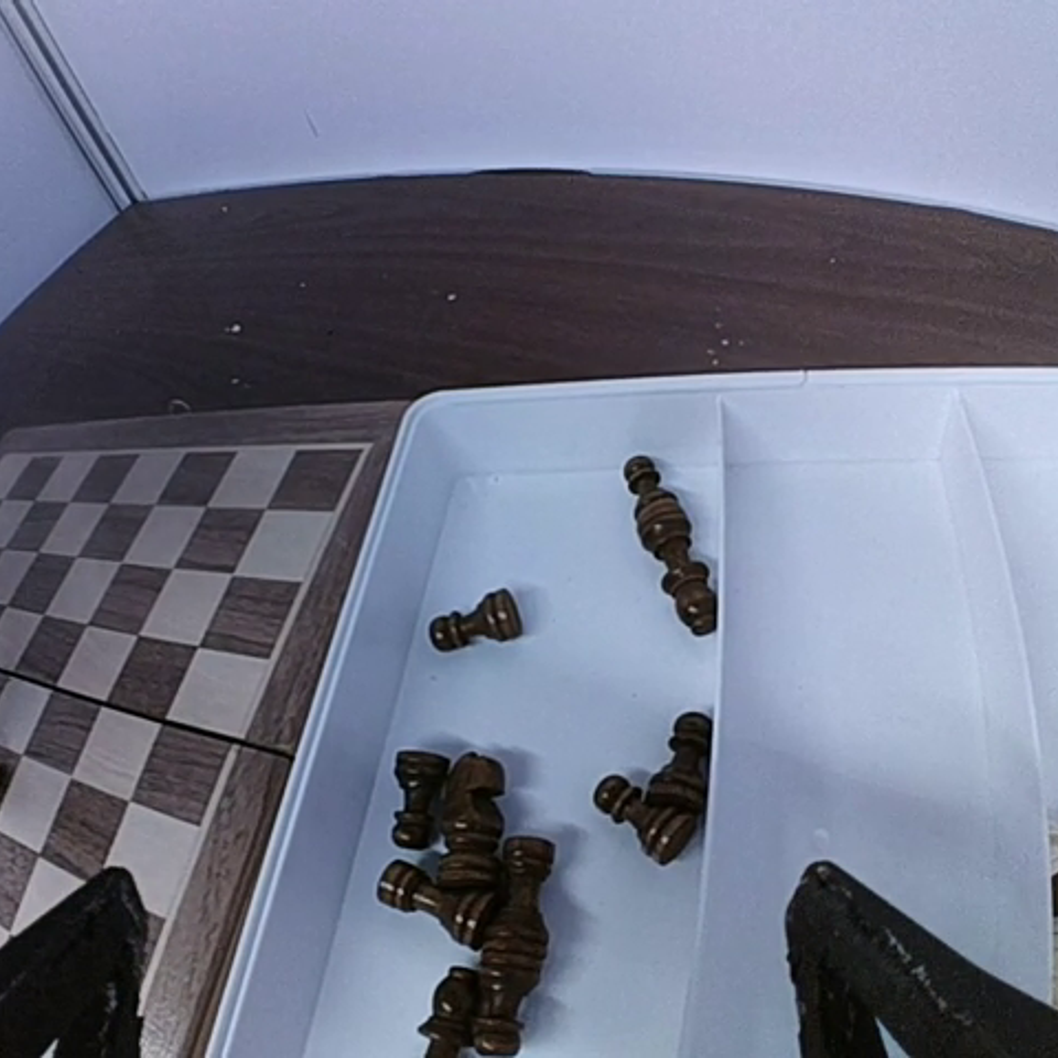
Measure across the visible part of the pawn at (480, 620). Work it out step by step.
Actual size ≈ 2.8 cm
Opposite edges: (431, 633), (519, 611)
Size in the image = √((519 − 431)² + (633 − 611)²) = 91 px
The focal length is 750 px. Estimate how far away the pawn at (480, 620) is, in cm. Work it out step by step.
Depth = focal length × actual size / size in the image = 750 × 2.8 / 91 = 23.1 cm
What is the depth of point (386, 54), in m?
0.448
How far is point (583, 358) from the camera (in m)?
0.310
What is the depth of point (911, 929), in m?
0.068
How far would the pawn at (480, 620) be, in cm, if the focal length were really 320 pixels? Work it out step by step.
Depth = focal length × actual size / size in the image = 320 × 2.8 / 91 = 9.8 cm
